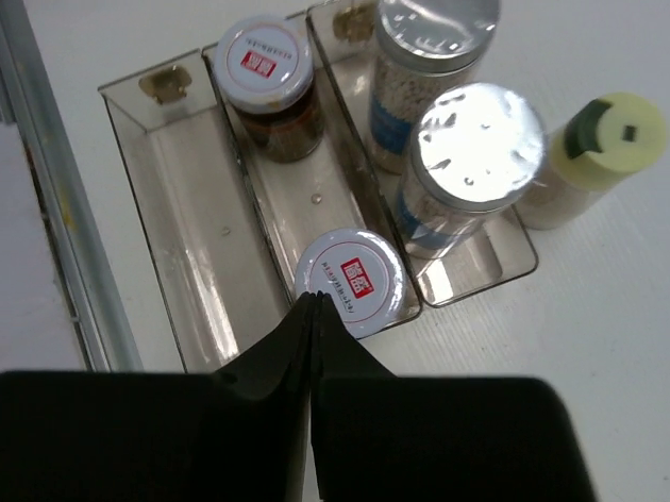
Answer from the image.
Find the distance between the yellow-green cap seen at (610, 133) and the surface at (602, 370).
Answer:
0.178 m
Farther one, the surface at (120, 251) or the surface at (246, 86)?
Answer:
The surface at (120, 251)
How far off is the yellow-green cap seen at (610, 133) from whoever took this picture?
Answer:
0.225 m
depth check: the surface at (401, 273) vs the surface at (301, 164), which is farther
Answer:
The surface at (301, 164)
